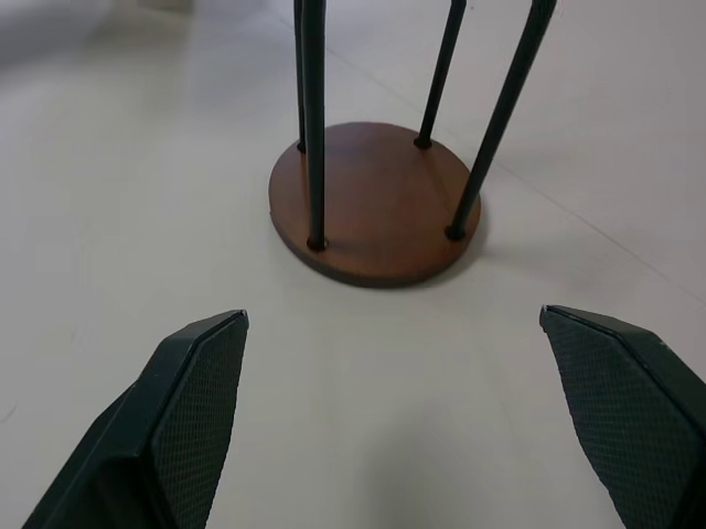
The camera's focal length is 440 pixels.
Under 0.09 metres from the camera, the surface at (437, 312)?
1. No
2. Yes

1

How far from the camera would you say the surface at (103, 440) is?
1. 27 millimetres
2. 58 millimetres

2

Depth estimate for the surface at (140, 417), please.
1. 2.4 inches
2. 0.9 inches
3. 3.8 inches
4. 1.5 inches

1

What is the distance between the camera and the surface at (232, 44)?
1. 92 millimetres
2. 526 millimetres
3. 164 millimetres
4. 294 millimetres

4

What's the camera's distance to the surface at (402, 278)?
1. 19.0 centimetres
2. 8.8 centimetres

1

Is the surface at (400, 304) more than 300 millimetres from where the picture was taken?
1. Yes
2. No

2

